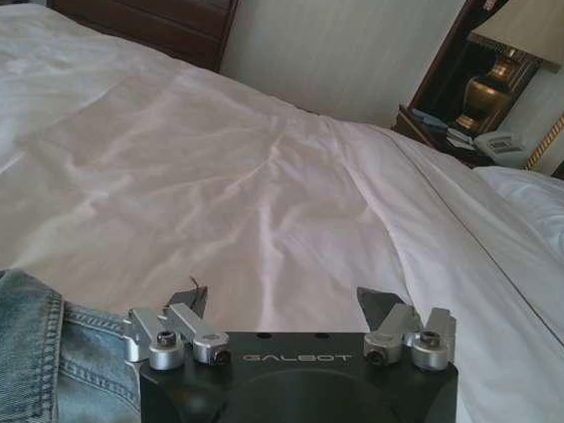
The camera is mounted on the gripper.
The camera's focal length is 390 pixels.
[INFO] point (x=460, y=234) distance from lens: 0.73 metres.
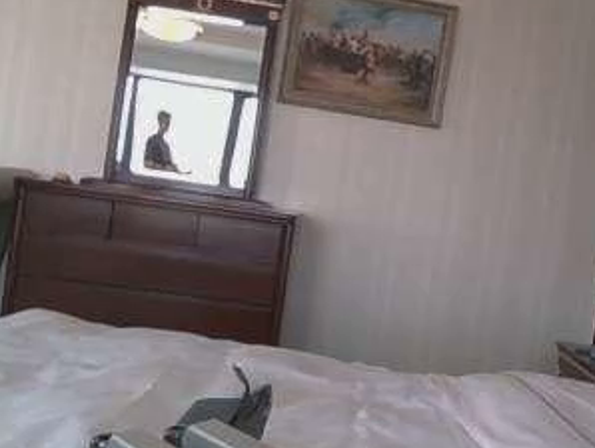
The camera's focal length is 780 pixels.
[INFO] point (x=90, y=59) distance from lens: 3.92 metres.
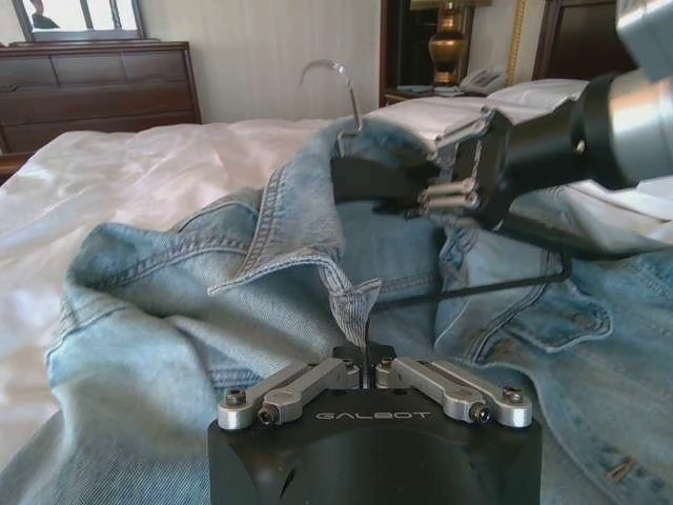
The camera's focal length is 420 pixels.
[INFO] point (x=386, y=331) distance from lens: 0.37 metres.
